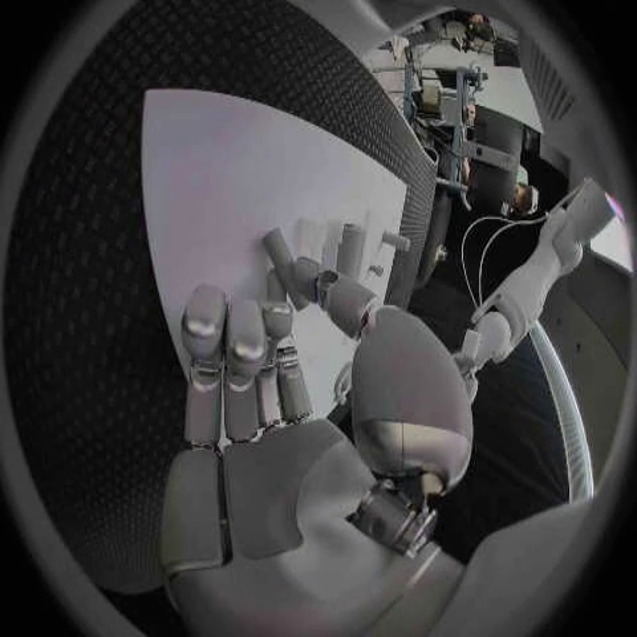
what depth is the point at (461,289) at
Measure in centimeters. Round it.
Roughly 217 cm
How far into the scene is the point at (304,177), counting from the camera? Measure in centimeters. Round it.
Roughly 13 cm
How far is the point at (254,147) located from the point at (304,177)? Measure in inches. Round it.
Roughly 2 in
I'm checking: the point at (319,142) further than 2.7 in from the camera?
Yes
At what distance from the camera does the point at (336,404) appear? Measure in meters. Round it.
Roughly 0.38 m
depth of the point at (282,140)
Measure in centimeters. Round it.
Roughly 10 cm
